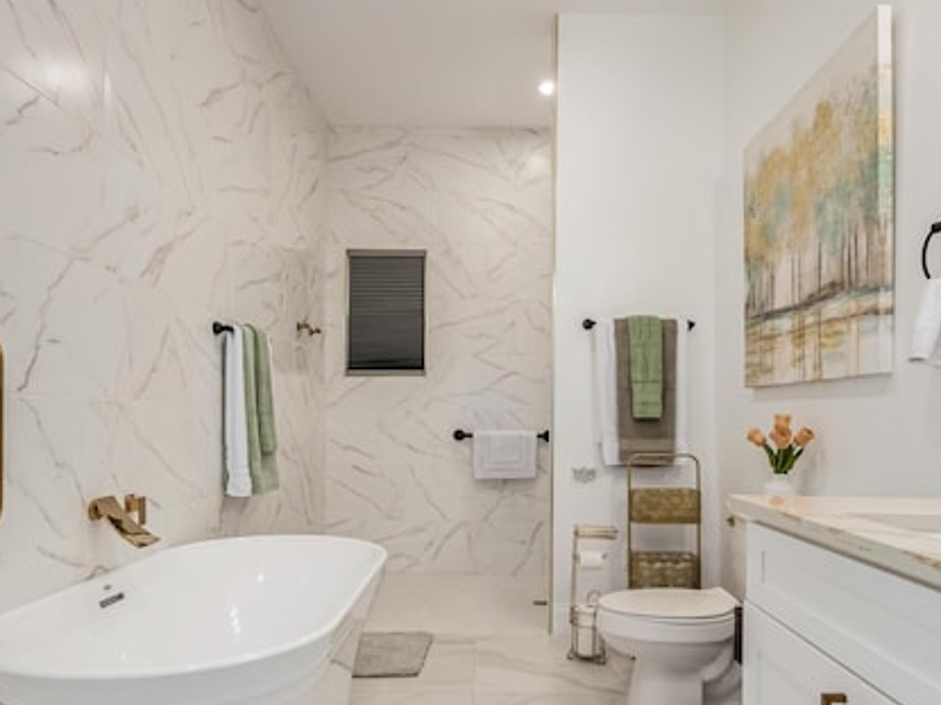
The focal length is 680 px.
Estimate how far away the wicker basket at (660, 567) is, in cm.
293.6
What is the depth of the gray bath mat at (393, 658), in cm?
298.4
